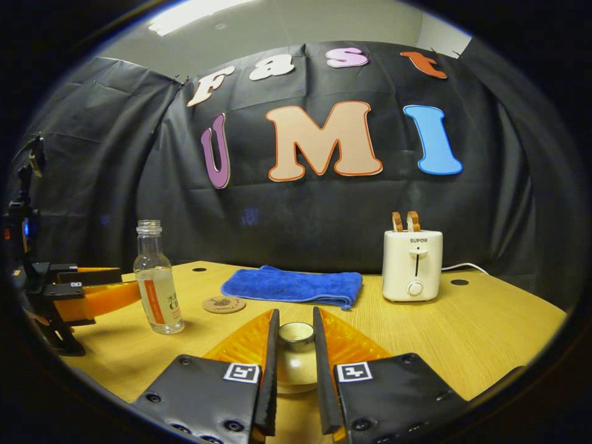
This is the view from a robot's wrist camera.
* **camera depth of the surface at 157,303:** 8.5 inches
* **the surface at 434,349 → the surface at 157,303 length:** 16.1 inches
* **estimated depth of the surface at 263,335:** 3.9 inches
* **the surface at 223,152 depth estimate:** 31.3 inches
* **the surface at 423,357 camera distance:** 6.2 inches
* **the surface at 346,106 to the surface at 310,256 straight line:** 26.2 inches
